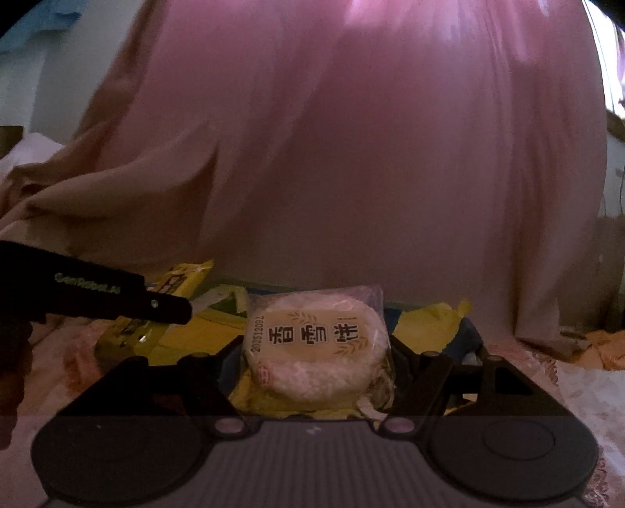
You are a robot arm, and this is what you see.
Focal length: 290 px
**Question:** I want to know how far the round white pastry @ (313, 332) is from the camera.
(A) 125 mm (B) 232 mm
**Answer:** A

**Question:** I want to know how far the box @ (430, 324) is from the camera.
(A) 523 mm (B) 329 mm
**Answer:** B

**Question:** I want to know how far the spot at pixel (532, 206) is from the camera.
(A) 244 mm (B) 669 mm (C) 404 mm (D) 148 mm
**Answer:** C

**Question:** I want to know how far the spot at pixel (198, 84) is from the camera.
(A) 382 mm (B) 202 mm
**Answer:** A

